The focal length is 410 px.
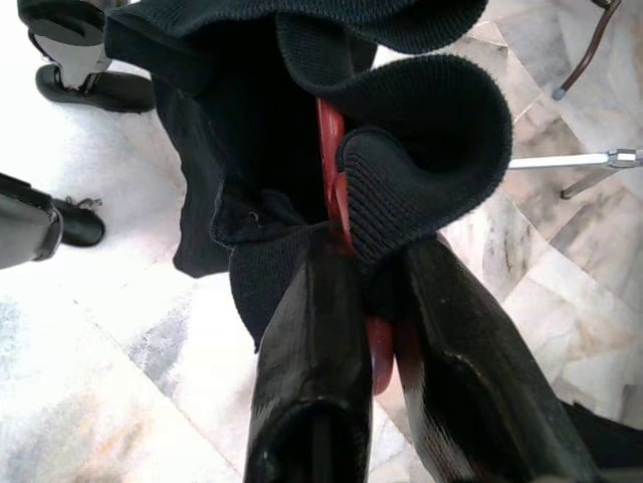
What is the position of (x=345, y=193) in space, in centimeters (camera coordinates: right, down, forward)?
(0.5, -0.9, 8.0)

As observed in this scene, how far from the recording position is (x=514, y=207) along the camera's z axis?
1021 millimetres

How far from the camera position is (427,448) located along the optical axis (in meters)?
0.066

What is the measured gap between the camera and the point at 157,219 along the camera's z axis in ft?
2.384

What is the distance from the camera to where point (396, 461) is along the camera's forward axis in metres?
0.926

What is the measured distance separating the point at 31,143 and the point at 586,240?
1.303m

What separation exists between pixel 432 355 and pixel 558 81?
1239 mm

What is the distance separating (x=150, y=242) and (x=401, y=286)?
2.389 feet

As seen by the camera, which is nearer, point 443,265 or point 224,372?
point 443,265

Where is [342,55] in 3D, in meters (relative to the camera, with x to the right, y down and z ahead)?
(0.005, -0.044, 0.098)

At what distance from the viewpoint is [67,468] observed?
69.1 cm

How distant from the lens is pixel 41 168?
0.662 m

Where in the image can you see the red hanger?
(332,161)

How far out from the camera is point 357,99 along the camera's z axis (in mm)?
82

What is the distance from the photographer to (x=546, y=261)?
1060 millimetres

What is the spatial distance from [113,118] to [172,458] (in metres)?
0.632

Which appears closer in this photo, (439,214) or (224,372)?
(439,214)

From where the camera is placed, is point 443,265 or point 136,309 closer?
point 443,265
